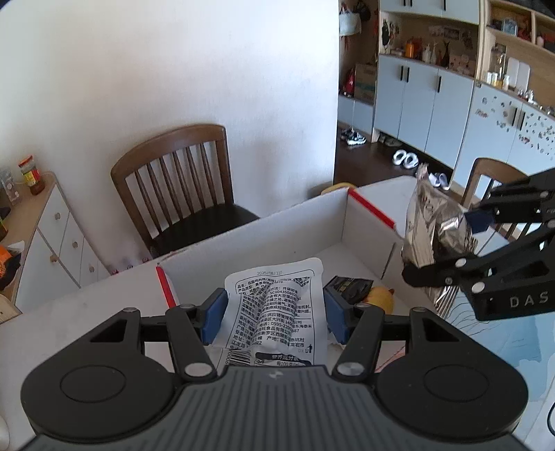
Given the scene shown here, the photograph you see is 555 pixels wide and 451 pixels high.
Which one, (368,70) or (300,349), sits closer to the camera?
(300,349)

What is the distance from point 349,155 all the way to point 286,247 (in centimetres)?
224.2

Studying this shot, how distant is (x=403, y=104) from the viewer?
1967 millimetres

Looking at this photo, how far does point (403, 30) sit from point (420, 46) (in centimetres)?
27.9

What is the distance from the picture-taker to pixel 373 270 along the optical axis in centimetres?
38.1

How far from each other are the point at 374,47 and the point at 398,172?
1.38m

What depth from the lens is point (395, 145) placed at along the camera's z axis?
2384mm

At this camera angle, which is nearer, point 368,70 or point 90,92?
point 90,92

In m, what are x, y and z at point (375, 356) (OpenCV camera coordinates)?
(0.029, 0.036, 0.064)

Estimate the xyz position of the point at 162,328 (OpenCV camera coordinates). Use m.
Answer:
(-0.044, 0.038, 0.090)

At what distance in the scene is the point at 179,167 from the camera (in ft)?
3.09

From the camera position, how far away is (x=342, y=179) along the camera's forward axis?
2049 mm

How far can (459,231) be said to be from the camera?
0.479 ft

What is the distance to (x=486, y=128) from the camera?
4.425 ft

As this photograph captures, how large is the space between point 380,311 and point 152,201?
991 millimetres

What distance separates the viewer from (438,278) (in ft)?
0.43

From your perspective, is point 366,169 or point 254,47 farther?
point 366,169

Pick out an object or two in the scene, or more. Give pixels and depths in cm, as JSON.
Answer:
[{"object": "black packet", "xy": [349, 286], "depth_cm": 31.5}, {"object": "white printed snack packet", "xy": [278, 312], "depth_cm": 13.8}, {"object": "red box", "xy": [284, 236], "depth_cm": 35.5}]
